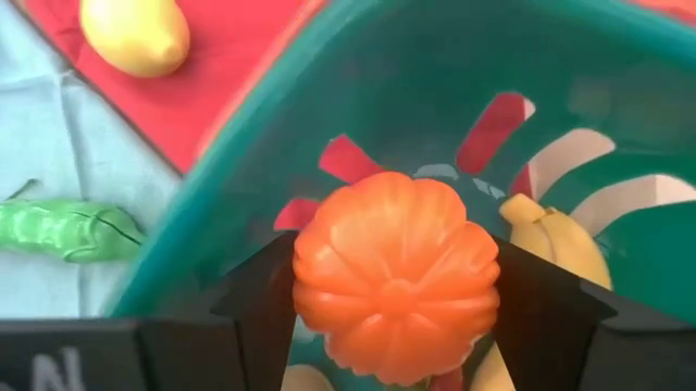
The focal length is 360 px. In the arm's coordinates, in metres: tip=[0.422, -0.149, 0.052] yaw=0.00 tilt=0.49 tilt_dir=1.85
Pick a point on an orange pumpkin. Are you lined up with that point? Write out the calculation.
Orange pumpkin: pixel (396, 276)
Going straight down, the gripper lands at: (383, 255)
Gap right in the picture: about 0.005 m
Gap up in the picture: about -0.003 m
Picture right, in the arm's axes = (cos(yaw), sin(yaw)) = (cos(0.00), sin(0.00)) = (1.000, 0.000)
Picture up, in the arm's axes = (-sin(yaw), cos(yaw)) = (0.000, 1.000)
Move = gap right * picture right + gap up * picture up = 0.005 * (1.000, 0.000) + (-0.003) * (0.000, 1.000) = (0.005, -0.003) m
Target = tip + move = (0.422, -0.149) + (0.005, -0.003) = (0.427, -0.152) m
Length of the move = sqrt(0.005^2 + (-0.003)^2) = 0.006 m
Lined up (within 0.02 m)? 0.006 < 0.02, so yes
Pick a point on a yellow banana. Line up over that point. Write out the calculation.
Yellow banana: pixel (555, 244)
Going straight down, the gripper lands at: (383, 255)
Gap right in the picture: about 0.061 m
Gap up in the picture: about 0.003 m
Picture right, in the arm's axes = (cos(yaw), sin(yaw)) = (cos(0.00), sin(0.00)) = (1.000, 0.000)
Picture up, in the arm's axes = (-sin(yaw), cos(yaw)) = (0.000, 1.000)
Move = gap right * picture right + gap up * picture up = 0.061 * (1.000, 0.000) + 0.003 * (0.000, 1.000) = (0.061, 0.003) m
Target = tip + move = (0.422, -0.149) + (0.061, 0.003) = (0.483, -0.146) m
Length of the move = sqrt(0.061^2 + 0.003^2) = 0.061 m
Lined up before moving (within 0.02 m)? 0.061 >= 0.02, so no
